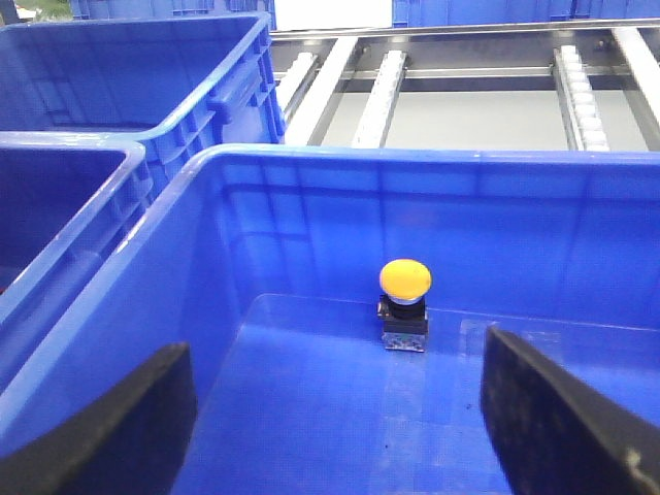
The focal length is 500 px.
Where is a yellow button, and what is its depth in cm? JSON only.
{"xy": [404, 277], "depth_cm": 36.4}
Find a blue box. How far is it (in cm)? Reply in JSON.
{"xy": [253, 262], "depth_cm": 43.8}
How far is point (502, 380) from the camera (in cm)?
10.4
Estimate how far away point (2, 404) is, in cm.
22.3
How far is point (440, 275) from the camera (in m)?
0.40
